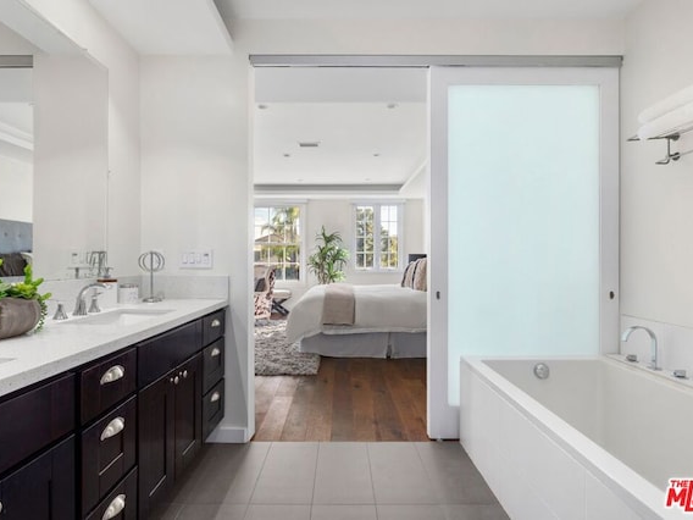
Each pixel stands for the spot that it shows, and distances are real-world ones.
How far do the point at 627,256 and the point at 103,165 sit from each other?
3.01 metres

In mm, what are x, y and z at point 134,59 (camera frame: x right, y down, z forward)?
(-1279, -1212, 2554)

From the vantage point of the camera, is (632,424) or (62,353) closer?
(62,353)

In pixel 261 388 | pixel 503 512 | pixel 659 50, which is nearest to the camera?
pixel 503 512

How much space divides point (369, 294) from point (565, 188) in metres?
2.64

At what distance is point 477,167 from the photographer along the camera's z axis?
2681 millimetres

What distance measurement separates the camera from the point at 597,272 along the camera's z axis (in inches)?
105

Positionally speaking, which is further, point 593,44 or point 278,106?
point 278,106

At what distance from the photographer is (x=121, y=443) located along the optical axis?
142cm

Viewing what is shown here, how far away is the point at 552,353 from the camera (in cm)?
271

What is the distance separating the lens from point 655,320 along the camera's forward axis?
2353mm

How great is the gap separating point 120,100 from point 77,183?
63 centimetres

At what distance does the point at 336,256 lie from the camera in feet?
27.5

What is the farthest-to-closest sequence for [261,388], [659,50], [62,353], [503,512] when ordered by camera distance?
[261,388] > [659,50] > [503,512] > [62,353]

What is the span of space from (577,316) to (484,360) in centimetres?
69

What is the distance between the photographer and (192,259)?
2.61m

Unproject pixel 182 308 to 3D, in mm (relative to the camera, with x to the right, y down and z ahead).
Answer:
(-861, 253, 2226)

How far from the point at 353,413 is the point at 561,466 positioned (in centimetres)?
180

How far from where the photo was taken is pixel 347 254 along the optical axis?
849 centimetres

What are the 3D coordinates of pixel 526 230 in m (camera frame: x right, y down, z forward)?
(1.11, -0.18, 2.69)

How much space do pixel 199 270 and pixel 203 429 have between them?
0.93 m

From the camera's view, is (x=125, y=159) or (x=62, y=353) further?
(x=125, y=159)

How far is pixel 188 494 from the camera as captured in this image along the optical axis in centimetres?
201
